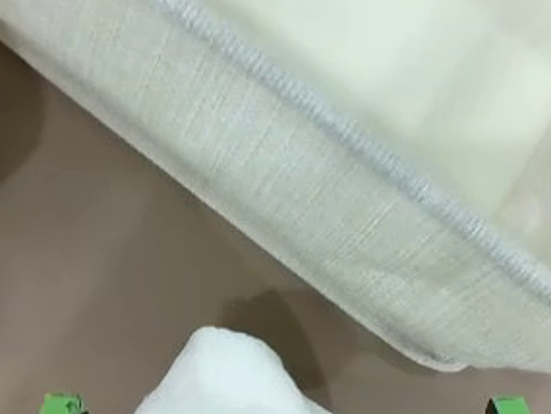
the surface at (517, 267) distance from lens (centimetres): 15
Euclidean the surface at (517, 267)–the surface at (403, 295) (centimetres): 6
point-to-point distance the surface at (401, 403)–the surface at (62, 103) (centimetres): 17
